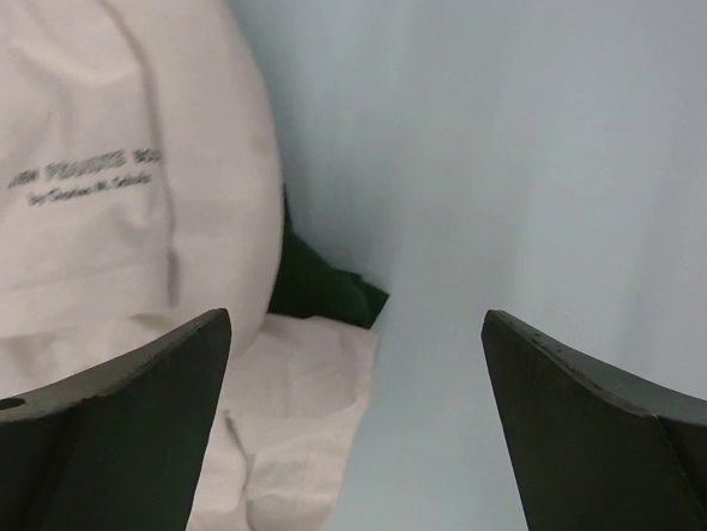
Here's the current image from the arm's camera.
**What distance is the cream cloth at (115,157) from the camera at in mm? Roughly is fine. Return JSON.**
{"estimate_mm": 213}

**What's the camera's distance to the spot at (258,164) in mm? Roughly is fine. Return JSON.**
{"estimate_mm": 218}

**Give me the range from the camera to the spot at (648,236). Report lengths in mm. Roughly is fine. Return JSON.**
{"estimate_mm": 301}

